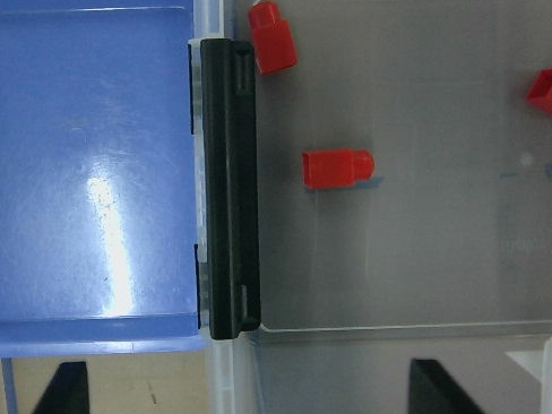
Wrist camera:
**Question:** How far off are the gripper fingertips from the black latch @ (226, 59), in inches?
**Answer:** 7.5 in

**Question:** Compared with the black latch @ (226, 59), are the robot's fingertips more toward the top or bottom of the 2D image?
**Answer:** bottom

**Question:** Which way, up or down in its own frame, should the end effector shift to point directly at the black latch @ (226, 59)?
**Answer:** up

